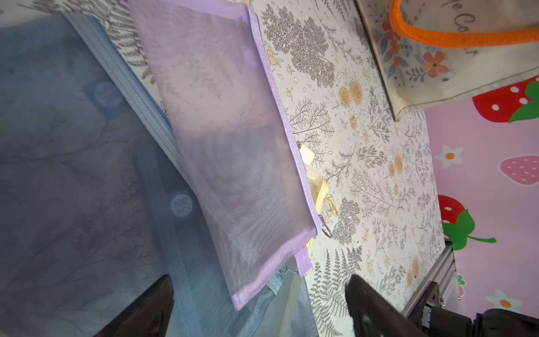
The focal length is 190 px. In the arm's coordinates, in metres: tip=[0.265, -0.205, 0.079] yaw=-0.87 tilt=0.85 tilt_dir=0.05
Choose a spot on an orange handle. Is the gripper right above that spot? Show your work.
Orange handle: pixel (435, 39)
Going straight down, the gripper lands at: (216, 256)
Error right in the picture ~ 0.245 m
Error up in the picture ~ 0.237 m
Picture right, in the arm's axes = (cos(yaw), sin(yaw)) = (cos(-0.87), sin(-0.87)) = (0.645, -0.764)
Picture up, in the arm's axes = (-sin(yaw), cos(yaw)) = (0.764, 0.645)
Move = error right * picture right + error up * picture up = 0.245 * (0.645, -0.764) + 0.237 * (0.764, 0.645) = (0.339, -0.034) m
New position = tip + move = (0.265, -0.205) + (0.339, -0.034) = (0.604, -0.239) m
Length of the move = sqrt(0.339**2 + (-0.034)**2) = 0.341 m
Lined up (within 0.02 m)? 0.341 >= 0.02, so no
